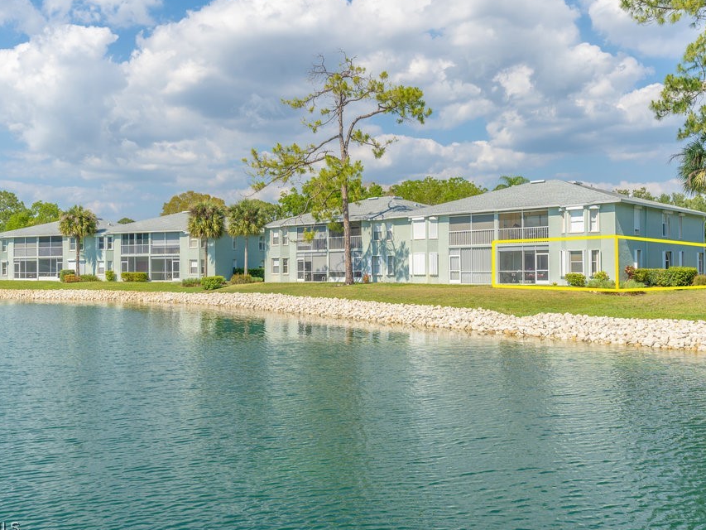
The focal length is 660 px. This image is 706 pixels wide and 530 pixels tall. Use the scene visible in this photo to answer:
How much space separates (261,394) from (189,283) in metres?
47.7

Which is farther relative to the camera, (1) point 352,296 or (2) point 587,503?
(1) point 352,296

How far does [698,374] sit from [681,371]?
647mm

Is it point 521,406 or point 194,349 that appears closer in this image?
point 521,406

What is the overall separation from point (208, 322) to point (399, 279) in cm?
2049

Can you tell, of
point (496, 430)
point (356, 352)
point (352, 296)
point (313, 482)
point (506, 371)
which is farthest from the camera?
point (352, 296)

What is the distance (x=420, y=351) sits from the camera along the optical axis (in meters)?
25.9

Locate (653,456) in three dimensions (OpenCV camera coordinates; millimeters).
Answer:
(5709, 3642, 12623)

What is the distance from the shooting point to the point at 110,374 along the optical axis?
21.2 meters

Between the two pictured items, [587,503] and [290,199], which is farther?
[290,199]

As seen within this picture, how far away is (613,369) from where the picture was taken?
21314 millimetres

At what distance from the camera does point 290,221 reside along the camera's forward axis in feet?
208

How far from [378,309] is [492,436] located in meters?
27.1

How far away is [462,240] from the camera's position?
167 ft

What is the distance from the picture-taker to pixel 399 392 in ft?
60.1

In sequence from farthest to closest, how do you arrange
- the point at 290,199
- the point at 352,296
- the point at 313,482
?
1. the point at 290,199
2. the point at 352,296
3. the point at 313,482

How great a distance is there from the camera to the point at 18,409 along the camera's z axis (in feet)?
53.4

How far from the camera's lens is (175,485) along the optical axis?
11.1 m

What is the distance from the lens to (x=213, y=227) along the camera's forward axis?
65.2 metres

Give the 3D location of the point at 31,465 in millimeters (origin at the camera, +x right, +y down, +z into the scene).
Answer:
(-5923, 3692, 12032)

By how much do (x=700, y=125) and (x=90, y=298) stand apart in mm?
51726

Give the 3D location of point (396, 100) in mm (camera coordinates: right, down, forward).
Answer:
(3392, -12736, 51099)

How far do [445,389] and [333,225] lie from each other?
3778cm
